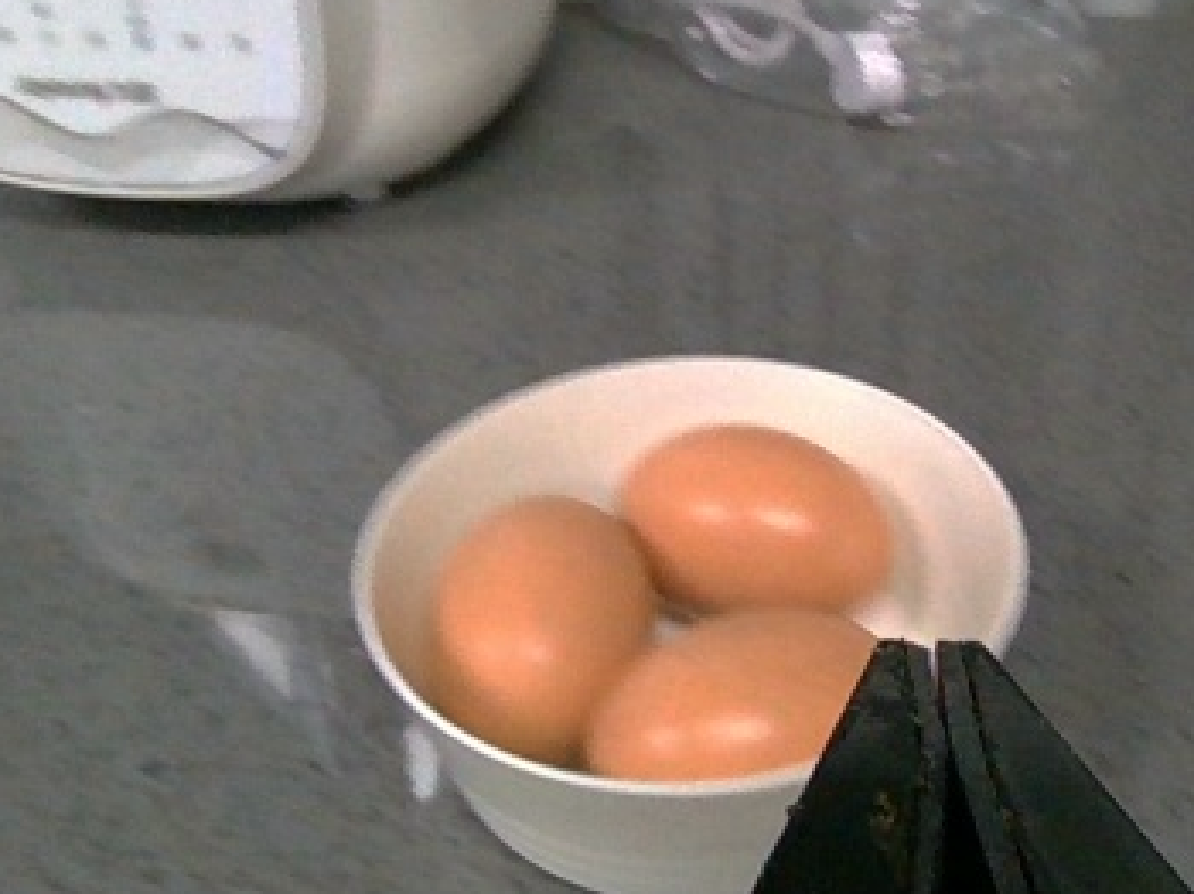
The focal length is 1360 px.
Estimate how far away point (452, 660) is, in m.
0.236
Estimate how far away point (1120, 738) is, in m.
0.265
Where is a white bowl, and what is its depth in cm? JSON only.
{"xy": [660, 844], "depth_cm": 20.9}
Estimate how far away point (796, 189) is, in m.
0.489
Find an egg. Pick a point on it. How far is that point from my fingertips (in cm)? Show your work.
Where the fingertips would meet: at (894, 681), depth ≈ 10.0 cm
Egg: at (752, 520), depth ≈ 26.2 cm
Forward = object depth - fingertip depth = 26.2 - 10.0 = 16.2 cm
Right of the fingertips ≈ -1.5 cm
Down from the fingertips ≈ 0.5 cm
Total distance = √(forward² + right² + down²) = √(16.2² + (-1.5)² + 0.5²) = 16.3 cm
